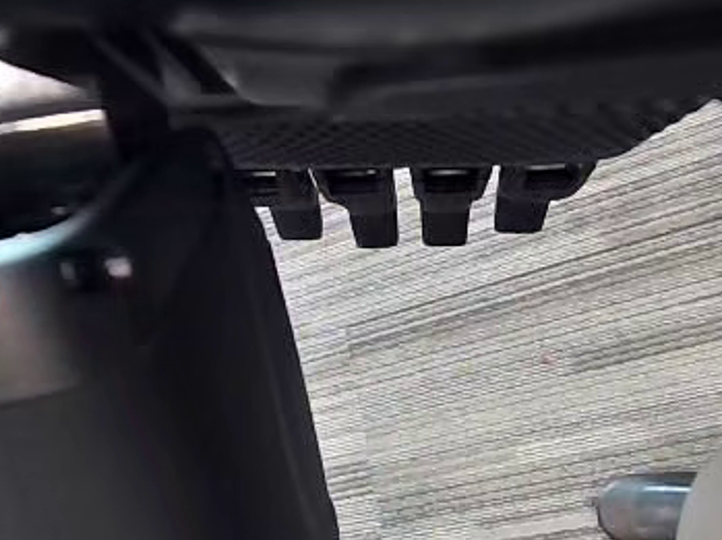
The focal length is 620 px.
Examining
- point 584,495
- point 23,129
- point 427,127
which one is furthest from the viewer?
point 584,495

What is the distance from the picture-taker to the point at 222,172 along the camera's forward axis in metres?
0.068

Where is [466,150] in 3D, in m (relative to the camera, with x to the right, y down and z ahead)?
(0.014, -0.016, 0.084)

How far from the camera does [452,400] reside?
62.6 cm

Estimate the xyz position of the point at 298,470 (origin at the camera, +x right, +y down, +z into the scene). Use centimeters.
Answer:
(-0.7, 2.4, 7.2)

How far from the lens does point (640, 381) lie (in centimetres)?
56.5

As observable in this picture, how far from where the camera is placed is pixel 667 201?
0.596m

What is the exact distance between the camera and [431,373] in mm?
641

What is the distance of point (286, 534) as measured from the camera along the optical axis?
6.7 cm

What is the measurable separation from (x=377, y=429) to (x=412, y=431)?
0.127ft

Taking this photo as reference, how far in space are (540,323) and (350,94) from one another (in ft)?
1.906

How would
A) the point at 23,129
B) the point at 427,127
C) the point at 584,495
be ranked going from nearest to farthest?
the point at 23,129 < the point at 427,127 < the point at 584,495

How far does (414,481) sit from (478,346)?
6.01 inches

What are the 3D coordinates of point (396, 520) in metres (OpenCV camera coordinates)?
(0.037, 0.257, 0.619)

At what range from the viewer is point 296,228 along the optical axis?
132 mm

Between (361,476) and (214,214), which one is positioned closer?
(214,214)

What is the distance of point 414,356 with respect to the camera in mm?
651

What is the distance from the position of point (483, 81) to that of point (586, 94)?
0.012 m

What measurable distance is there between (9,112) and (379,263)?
0.639 m

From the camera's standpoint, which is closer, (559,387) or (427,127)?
(427,127)

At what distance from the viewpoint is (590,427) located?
572mm

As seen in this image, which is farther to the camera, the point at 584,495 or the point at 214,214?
the point at 584,495
